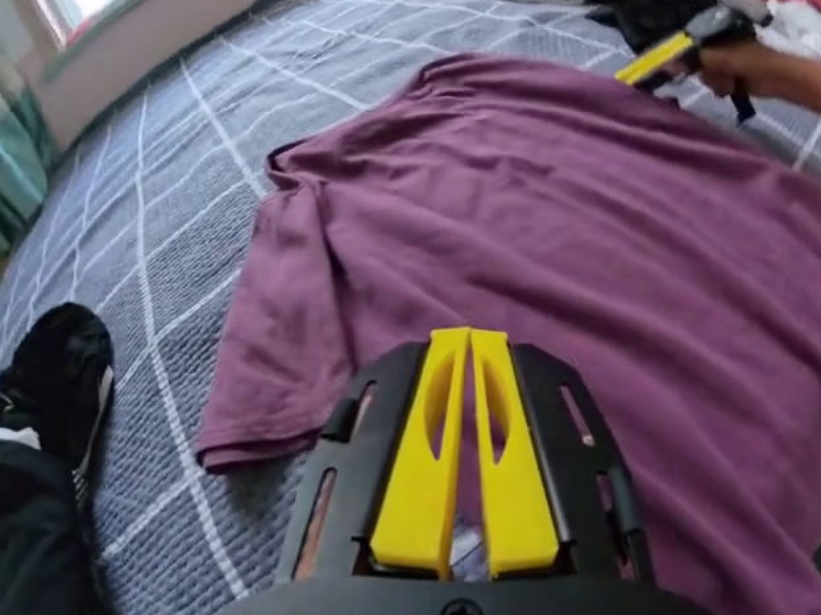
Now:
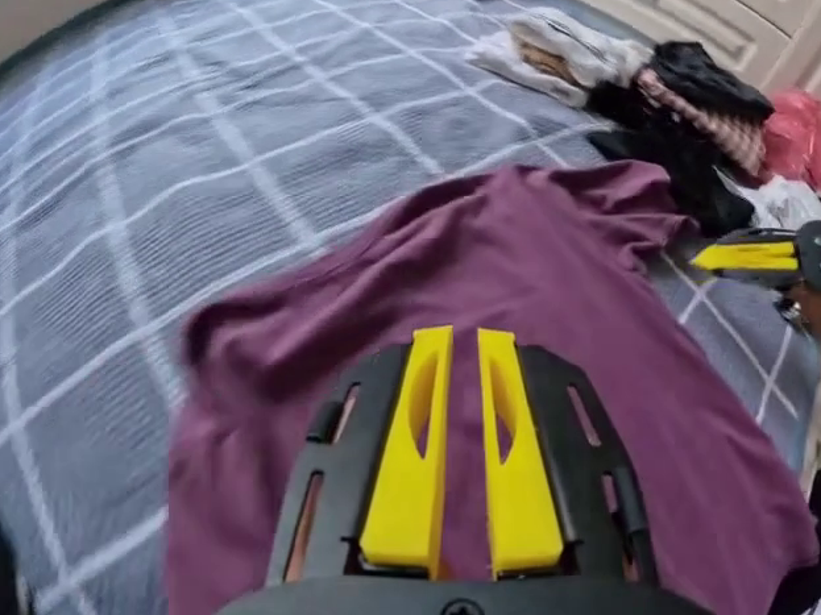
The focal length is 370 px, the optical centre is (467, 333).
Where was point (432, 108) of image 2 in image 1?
[455, 29]
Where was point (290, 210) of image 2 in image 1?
[356, 101]
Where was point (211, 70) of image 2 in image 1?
[283, 58]
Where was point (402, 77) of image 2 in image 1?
[430, 19]
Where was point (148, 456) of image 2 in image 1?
[247, 232]
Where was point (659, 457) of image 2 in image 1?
[677, 172]
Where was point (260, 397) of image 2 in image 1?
[331, 176]
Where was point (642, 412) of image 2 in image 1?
[652, 145]
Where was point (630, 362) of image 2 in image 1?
[634, 118]
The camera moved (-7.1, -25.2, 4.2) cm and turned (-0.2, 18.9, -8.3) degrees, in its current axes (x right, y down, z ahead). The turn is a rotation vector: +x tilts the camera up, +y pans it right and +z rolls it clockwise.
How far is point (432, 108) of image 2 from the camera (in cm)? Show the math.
Same point in image 1: (455, 29)
Lens distortion: too large to triangulate
Depth ≈ 49.6 cm
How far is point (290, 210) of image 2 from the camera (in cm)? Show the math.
Same point in image 1: (356, 101)
Lens distortion: too large to triangulate
Depth ≈ 36.5 cm
